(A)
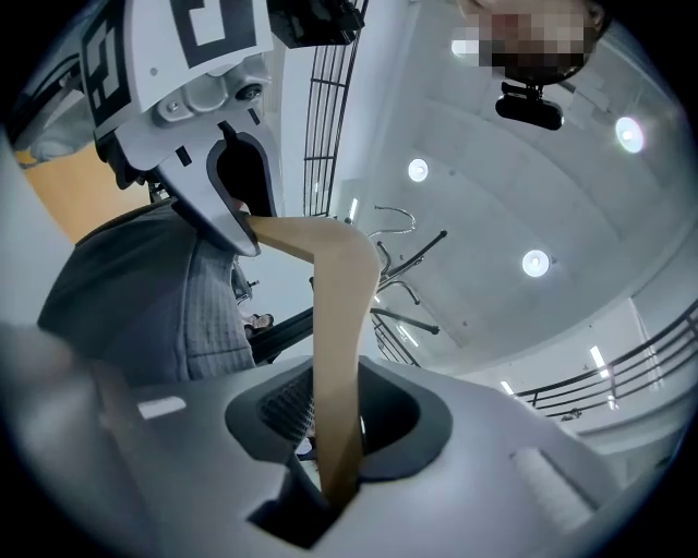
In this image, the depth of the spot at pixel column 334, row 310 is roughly 10 centimeters.
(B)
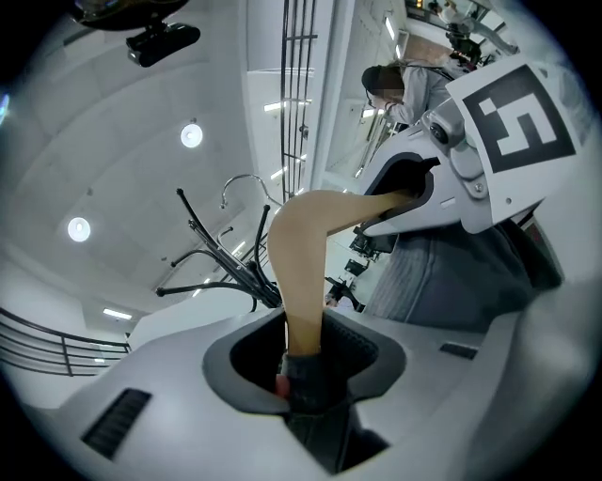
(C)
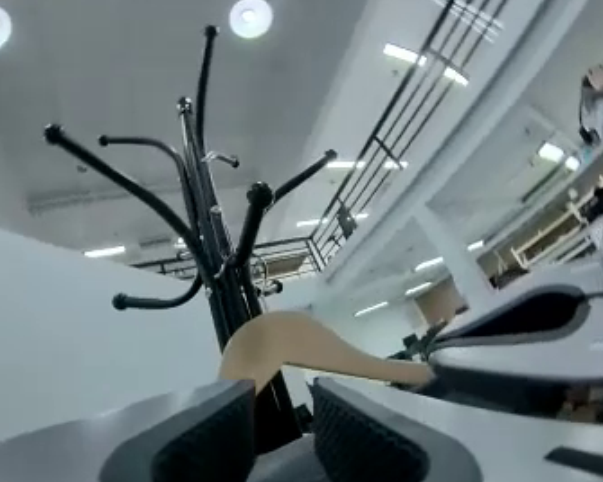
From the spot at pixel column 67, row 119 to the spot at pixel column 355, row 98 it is 528 centimeters.
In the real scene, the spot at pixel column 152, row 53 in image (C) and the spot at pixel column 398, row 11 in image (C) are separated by 406 centimeters, point to point.
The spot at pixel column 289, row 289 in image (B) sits 10 centimeters from the camera.
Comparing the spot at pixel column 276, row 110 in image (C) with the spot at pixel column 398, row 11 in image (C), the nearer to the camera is the spot at pixel column 398, row 11 in image (C).
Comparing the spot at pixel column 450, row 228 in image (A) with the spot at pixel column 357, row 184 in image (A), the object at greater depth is the spot at pixel column 357, row 184 in image (A).
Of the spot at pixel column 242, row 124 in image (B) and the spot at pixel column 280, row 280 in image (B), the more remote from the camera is the spot at pixel column 242, row 124 in image (B).
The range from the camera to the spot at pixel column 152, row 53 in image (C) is 344 centimeters.
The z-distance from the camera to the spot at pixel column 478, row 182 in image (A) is 304 centimeters.
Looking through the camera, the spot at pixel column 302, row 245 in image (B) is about 10 centimeters away.
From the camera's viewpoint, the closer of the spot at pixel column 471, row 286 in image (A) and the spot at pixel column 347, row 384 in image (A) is the spot at pixel column 347, row 384 in image (A).
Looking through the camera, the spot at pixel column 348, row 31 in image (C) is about 402 centimeters away.
